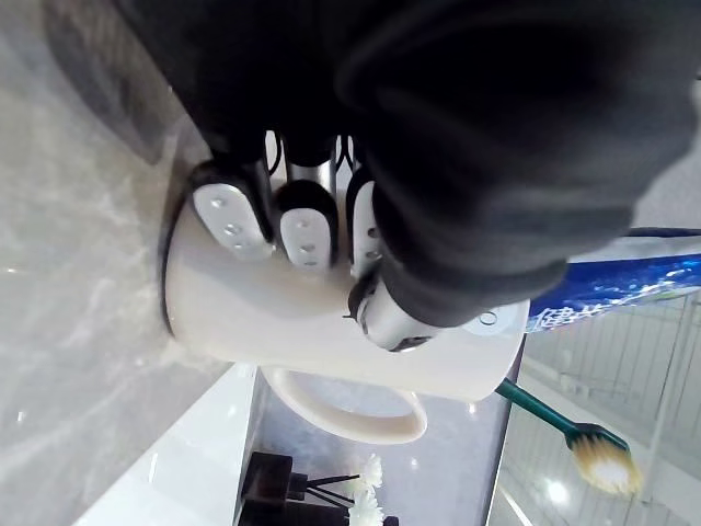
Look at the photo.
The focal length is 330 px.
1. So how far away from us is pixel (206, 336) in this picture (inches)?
5.4 inches from the camera.
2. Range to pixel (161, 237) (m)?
Pixel (161, 237) sits about 0.127 meters away.
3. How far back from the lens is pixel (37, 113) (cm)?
Depth: 7.3 centimeters.
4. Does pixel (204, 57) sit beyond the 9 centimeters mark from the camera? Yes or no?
No
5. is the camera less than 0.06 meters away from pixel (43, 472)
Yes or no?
No
